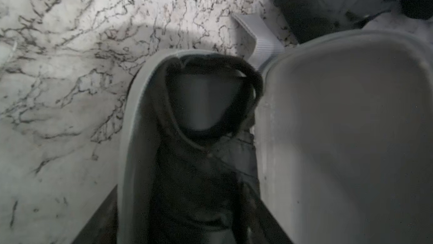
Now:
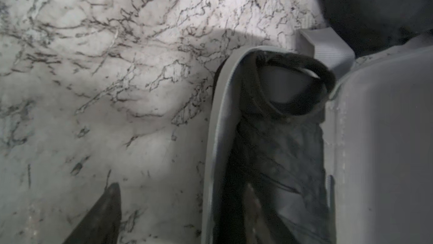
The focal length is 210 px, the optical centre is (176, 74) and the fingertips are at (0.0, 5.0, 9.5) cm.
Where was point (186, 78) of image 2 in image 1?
[106, 89]
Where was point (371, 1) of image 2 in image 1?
out of view
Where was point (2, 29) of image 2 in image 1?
out of view
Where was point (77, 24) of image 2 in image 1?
out of view
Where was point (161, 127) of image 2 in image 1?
[78, 147]
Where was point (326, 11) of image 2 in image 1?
out of view
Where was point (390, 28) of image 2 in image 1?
[336, 14]
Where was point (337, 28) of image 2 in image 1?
[287, 16]
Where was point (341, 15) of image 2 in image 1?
[285, 3]
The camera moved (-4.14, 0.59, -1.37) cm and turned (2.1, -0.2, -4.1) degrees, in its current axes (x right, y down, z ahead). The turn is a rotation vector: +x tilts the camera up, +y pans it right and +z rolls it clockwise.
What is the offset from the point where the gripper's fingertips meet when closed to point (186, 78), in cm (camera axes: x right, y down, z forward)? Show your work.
In image 1: (106, 89)
Lens distortion: small
With the camera's turn undone = (106, 89) rotated by (-2.1, 0.2, 4.1) degrees = (105, 92)
Disparity in x = 105 - 186 = -81 px
Pixels from centre = 105 - 176 = -71 px
Depth = (focal length * move right - pixels from centre * move ahead) / disparity = (210 * (-4.14) - (-71) * (-1.37)) / (-81) = (-869.4 - 97.27) / (-81) = -966.67 / (-81) = 11.9 cm
Right of the camera = (x - centre x) * depth / focal length = (186 - 176) * 11.9 / 210 = 0.6 cm
Down from the camera = (y - centre y) * depth / focal length = (78 - 74) * 11.9 / 210 = 0.2 cm
Offset = (right, down, depth) - fingertips = (0.6, 0.2, 11.9) - (0.0, 5.0, 9.5) = (0.6, -4.8, 2.4) cm
Between the fingers? no
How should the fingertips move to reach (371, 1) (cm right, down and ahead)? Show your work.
In image 1: out of view, so can't triangulate
Estimated depth ≈ 12.7 cm
Right of the camera ≈ 11.8 cm
Down from the camera ≈ -4.2 cm
Offset = (right, down, depth) - fingertips = (11.8, -4.2, 12.7) - (0.0, 5.0, 9.5) = (11.8, -9.2, 3.2) cm
Between the fingers? no
